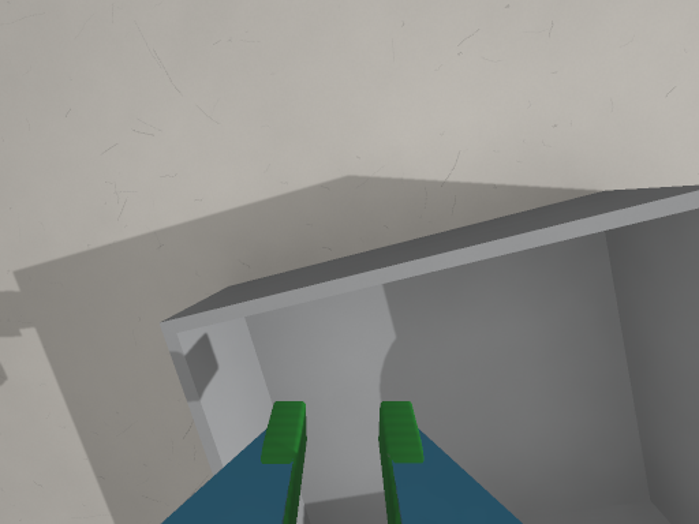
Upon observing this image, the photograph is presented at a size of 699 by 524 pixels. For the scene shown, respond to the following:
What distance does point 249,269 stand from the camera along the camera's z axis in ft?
0.463

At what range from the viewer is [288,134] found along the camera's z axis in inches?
5.15

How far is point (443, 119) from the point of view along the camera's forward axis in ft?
0.409

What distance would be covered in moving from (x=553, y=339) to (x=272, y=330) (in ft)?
0.349

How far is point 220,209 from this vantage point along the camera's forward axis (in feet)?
0.453

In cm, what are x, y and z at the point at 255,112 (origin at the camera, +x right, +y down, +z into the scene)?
(-3.5, -5.5, 13.1)

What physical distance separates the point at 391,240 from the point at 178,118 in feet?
0.306

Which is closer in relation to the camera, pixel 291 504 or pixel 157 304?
pixel 291 504

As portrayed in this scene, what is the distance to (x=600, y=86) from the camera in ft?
0.388

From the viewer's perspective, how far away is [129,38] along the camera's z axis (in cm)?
13.1

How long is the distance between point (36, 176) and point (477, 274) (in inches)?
7.04

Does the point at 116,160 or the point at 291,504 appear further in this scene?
the point at 116,160

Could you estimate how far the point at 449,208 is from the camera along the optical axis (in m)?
0.129

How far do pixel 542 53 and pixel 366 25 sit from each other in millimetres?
60

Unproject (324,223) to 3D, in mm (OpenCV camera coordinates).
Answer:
(-10, -15, 135)

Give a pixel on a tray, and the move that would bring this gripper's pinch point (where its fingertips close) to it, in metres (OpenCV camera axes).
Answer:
(477, 360), offset (0.050, 0.001, 0.054)

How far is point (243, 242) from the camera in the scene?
0.457ft

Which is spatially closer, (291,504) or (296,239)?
(291,504)
